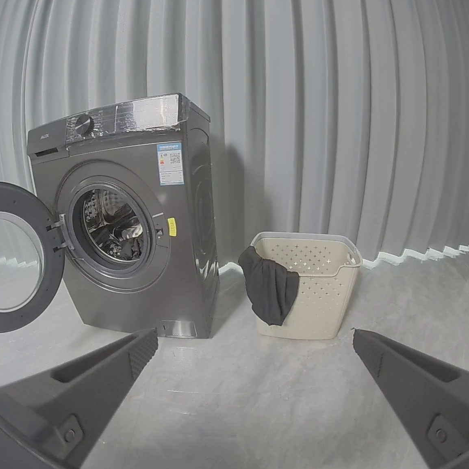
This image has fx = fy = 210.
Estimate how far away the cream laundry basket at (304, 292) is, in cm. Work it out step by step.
Actual size ~ 42.9 cm
Endpoints: (302, 339), (307, 233)
Size in the image = sqrt((307 - 302)**2 + (339 - 233)**2) = 106 px
Depth = focal length * actual size / size in the image = 210 * 42.9 / 106 = 85.0 cm
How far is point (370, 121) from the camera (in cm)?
101.7
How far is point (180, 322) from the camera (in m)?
0.718
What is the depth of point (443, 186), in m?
1.098
